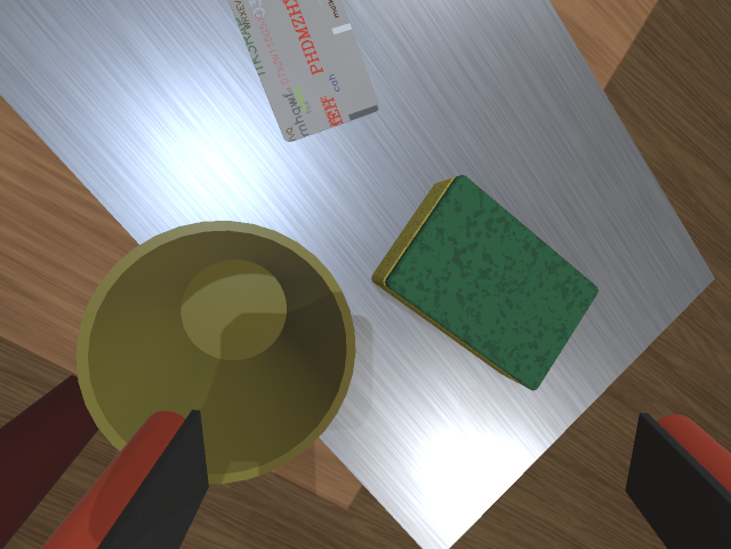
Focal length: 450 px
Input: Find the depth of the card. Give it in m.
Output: Approximately 0.230m.
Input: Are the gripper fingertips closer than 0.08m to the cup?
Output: no
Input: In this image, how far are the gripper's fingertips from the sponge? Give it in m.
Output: 0.140m away.
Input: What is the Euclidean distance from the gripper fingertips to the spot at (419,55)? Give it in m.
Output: I'd put it at 0.213m.
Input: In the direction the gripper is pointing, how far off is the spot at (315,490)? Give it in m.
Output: Estimated 0.119m.
